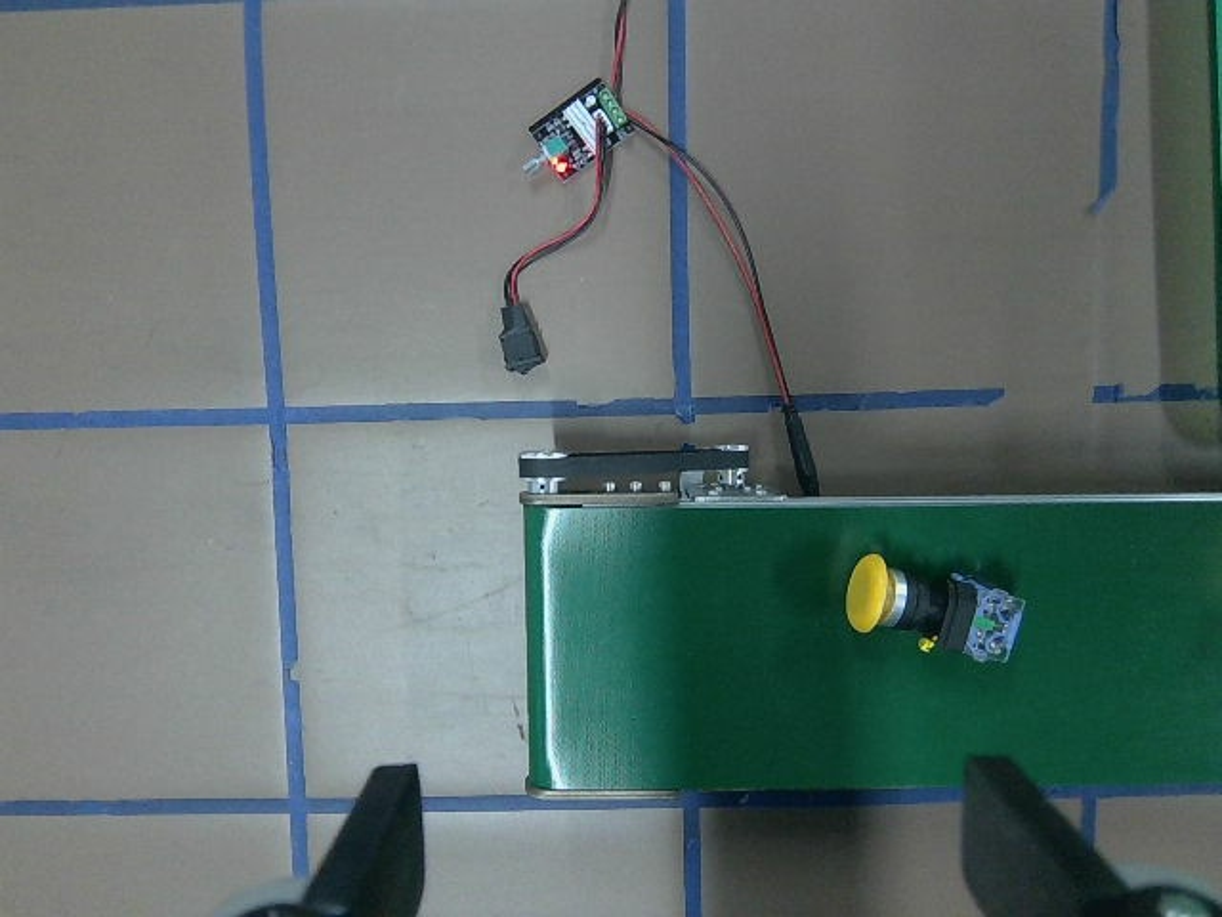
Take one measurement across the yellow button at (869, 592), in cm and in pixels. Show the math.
Actual size ≈ 3.7 cm
Edge pixels: (869, 554), (869, 631)
Size in the image = 631 - 554 = 77 px
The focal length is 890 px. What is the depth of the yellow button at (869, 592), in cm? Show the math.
Distance = focal length × actual size / size in the image = 890 × 3.7 / 77 = 42.8 cm
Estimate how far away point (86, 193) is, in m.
0.511
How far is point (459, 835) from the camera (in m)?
0.542
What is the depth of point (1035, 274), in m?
0.507
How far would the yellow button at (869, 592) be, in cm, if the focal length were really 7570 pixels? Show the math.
Distance = focal length × actual size / size in the image = 7570 × 3.7 / 77 = 363.8 cm
